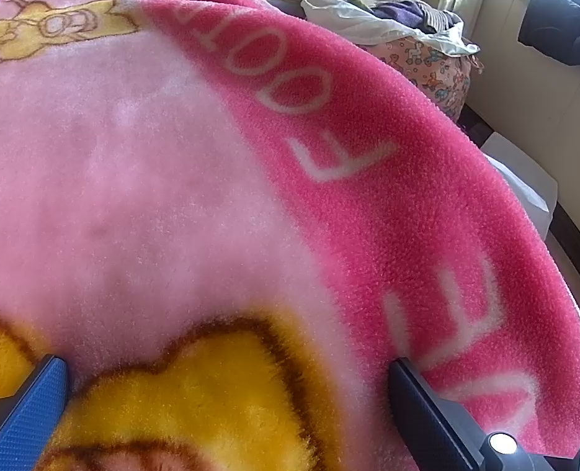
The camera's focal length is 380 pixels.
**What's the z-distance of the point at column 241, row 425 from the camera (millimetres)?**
Roughly 82 mm.

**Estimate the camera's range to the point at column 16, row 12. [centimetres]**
Roughly 26.4 cm.

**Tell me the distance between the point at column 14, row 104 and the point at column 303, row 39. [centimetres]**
Roughly 15.7 cm.

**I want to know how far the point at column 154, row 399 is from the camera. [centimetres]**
Roughly 8.2 cm.

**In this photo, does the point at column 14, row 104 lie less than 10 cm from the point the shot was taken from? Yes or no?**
No.

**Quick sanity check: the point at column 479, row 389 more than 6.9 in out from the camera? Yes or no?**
No.

